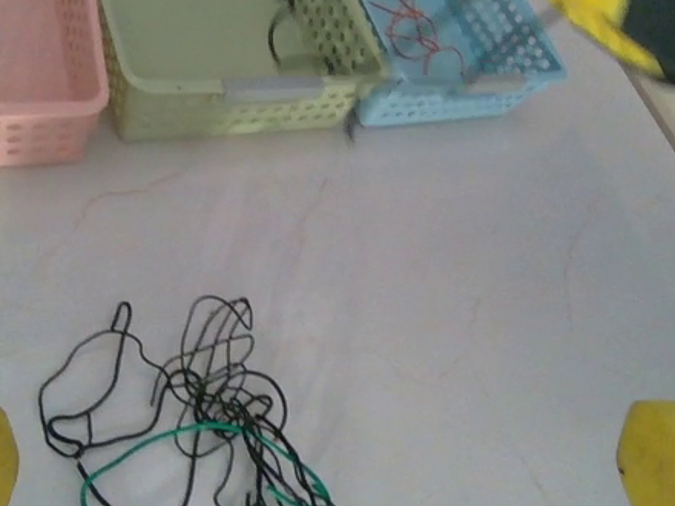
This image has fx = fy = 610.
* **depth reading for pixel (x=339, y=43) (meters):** 0.51
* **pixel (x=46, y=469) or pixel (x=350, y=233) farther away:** pixel (x=350, y=233)
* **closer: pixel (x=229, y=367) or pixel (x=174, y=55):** pixel (x=229, y=367)
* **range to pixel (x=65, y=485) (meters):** 0.34
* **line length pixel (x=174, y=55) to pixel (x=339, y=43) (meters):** 0.14
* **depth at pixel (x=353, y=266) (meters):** 0.49
